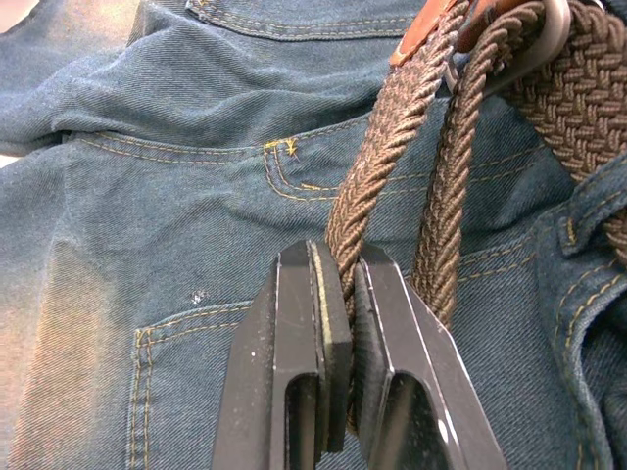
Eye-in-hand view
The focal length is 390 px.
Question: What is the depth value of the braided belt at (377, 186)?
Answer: 0.086 m

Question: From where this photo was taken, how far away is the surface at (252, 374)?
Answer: 0.060 m

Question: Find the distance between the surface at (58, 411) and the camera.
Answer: 0.169 m

